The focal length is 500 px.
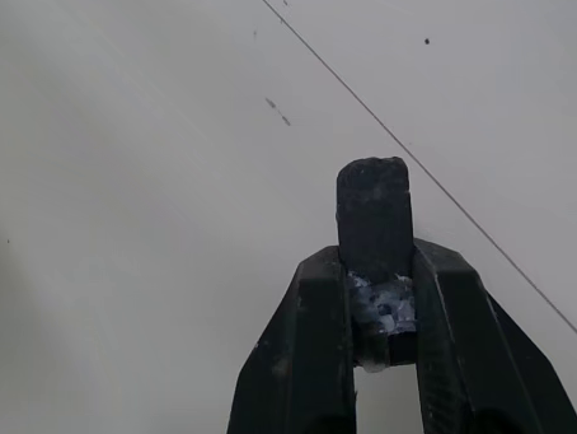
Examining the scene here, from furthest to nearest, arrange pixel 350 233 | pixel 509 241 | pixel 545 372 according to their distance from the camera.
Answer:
1. pixel 509 241
2. pixel 350 233
3. pixel 545 372

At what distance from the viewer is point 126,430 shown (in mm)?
116

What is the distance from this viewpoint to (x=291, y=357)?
0.07 meters

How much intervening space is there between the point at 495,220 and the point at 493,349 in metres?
0.09

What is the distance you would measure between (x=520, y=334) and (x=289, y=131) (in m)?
0.10

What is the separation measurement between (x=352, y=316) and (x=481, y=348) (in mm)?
23

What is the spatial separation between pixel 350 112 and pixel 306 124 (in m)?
0.01

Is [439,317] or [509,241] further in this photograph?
[509,241]

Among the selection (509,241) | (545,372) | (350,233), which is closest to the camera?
(545,372)

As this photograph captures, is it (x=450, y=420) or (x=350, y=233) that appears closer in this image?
(x=450, y=420)

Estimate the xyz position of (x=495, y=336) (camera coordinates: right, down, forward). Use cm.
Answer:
(2.8, 1.6, 6.5)

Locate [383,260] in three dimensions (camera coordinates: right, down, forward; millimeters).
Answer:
(17, 8, 86)

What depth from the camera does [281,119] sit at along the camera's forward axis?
0.15m

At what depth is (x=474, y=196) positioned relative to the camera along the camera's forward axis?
0.479 feet

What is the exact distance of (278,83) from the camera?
15.9 centimetres

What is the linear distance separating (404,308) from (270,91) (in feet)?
0.32

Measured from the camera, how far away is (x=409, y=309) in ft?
0.27

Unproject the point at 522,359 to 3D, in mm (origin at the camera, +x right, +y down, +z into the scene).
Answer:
(31, 19, 64)

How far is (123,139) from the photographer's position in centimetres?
15.1

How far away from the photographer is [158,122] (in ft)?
0.50

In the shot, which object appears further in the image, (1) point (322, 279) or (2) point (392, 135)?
(2) point (392, 135)

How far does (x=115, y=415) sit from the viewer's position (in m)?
0.12

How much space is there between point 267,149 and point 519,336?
9.9 centimetres
